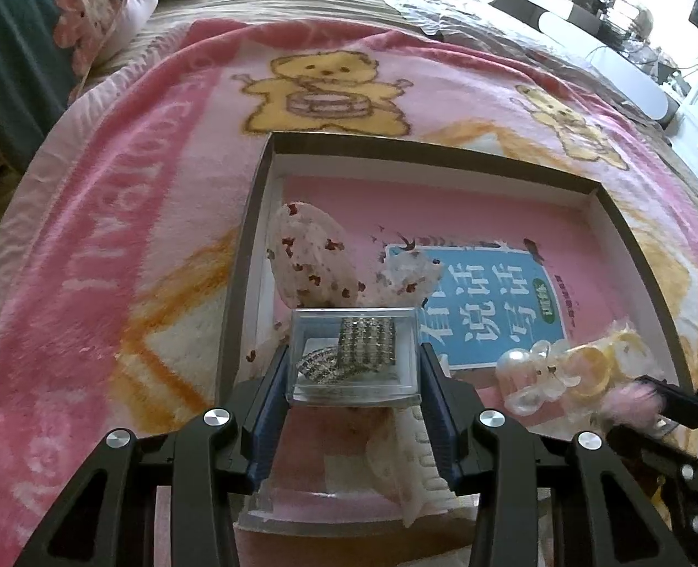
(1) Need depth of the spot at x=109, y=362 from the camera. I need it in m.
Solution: 0.154
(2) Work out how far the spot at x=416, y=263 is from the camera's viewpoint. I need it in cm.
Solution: 14.9
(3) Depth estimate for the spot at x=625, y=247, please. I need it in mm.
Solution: 225
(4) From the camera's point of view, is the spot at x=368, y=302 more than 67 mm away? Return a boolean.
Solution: True
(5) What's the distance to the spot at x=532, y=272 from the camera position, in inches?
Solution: 8.6
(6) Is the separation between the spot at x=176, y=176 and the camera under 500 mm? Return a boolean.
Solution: True
